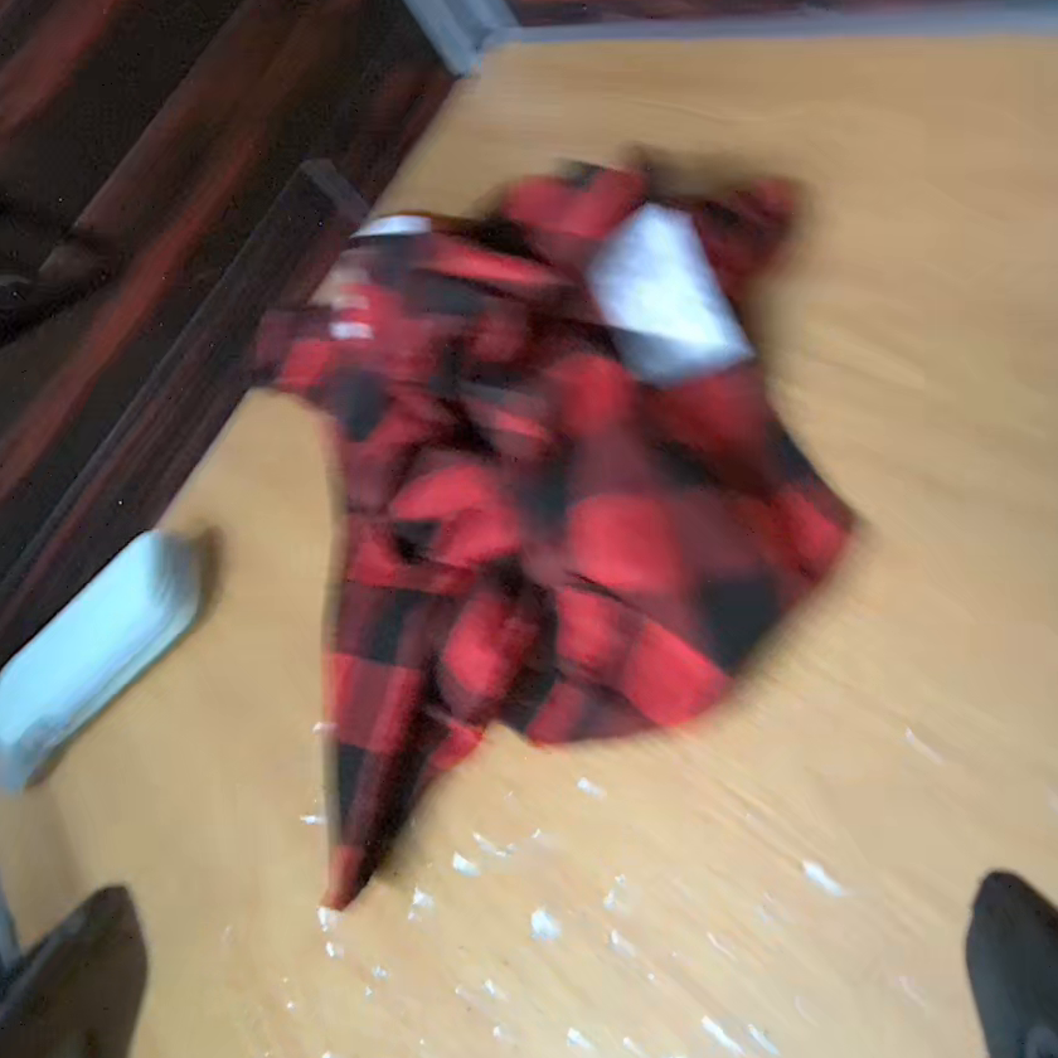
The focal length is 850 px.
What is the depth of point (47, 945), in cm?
8.0
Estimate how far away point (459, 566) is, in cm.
42.4
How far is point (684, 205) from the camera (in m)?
0.42
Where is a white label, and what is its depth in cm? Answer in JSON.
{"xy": [651, 281], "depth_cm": 41.6}
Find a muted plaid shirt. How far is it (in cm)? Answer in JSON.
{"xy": [592, 528], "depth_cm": 35.0}
